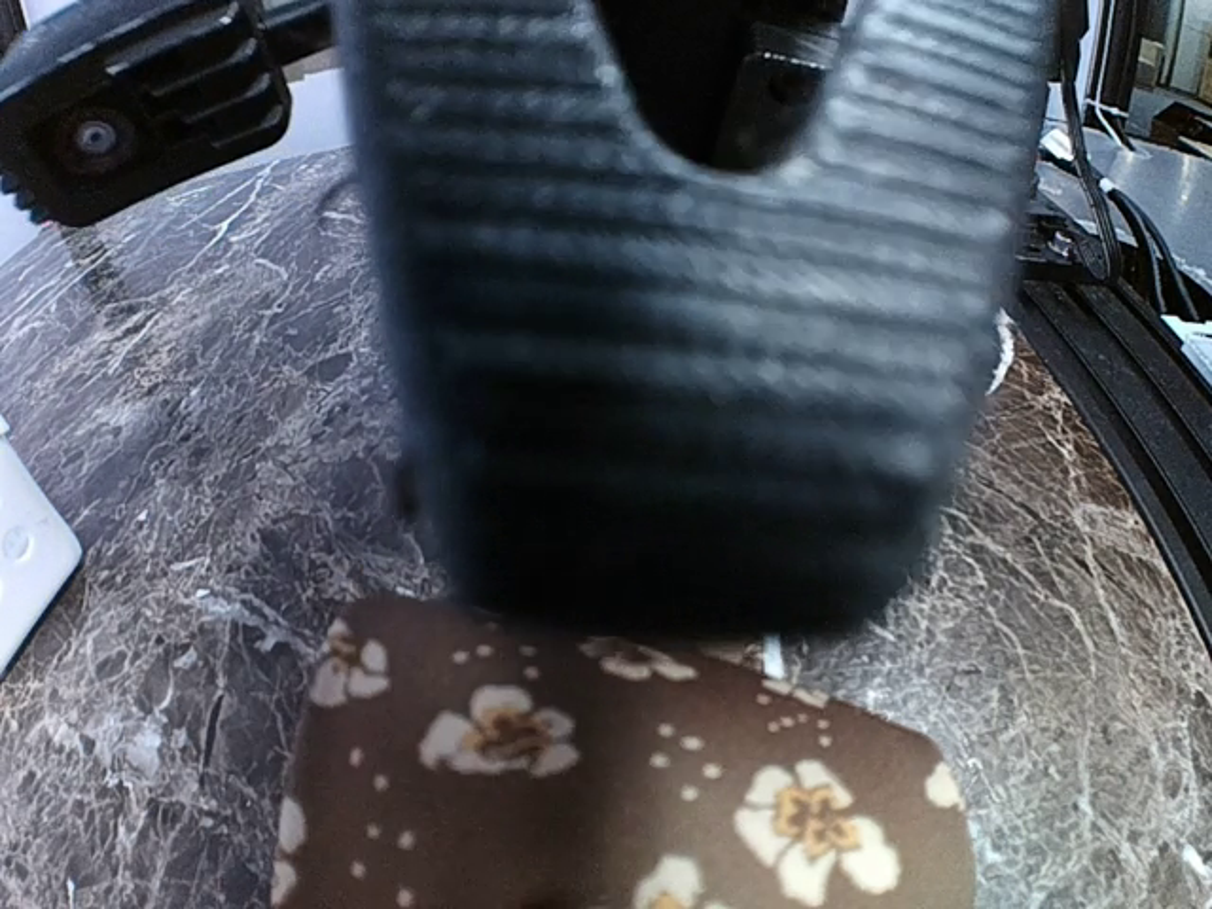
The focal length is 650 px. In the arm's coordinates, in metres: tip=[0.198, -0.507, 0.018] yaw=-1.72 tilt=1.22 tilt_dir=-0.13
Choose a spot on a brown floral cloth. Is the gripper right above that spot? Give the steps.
Brown floral cloth: pixel (485, 766)
Where the gripper would land: (609, 818)
Error right in the picture ≈ -0.005 m
Error up in the picture ≈ -0.015 m (as if seen from straight overhead; perspective puts the point's pixel above the landing spot)
Picture right, in the arm's axes = (cos(yaw), sin(yaw)) = (cos(-1.72), sin(-1.72)) = (-0.149, -0.989)
Picture up, in the arm's axes = (-sin(yaw), cos(yaw)) = (0.989, -0.149)
Move = error right * picture right + error up * picture up = -0.005 * (-0.149, -0.989) + (-0.015) * (0.989, -0.149) = (-0.014, 0.007) m
New position = tip + move = (0.198, -0.507) + (-0.014, 0.007) = (0.184, -0.500) m
Distance to move = sqrt((-0.014)^2 + 0.007^2) = 0.016 m
Lined up (within 0.02 m)? 0.016 < 0.02, so yes
